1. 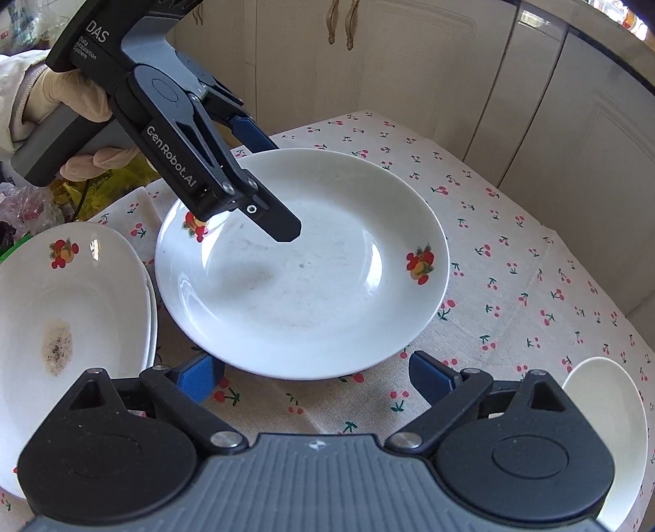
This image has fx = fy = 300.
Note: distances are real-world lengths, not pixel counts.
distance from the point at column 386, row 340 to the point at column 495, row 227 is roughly 7in
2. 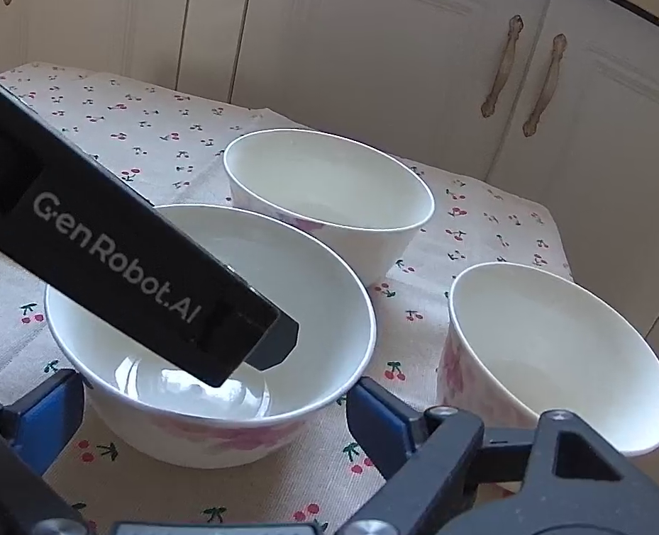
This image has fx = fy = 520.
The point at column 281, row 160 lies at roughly 12in from the camera.
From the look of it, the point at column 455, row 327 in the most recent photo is 7in from the camera.
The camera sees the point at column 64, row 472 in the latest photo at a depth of 6in.
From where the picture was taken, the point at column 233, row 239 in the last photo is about 8in away.
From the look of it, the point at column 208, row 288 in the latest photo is 3in from the camera.
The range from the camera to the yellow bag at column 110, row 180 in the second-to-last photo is 34in.
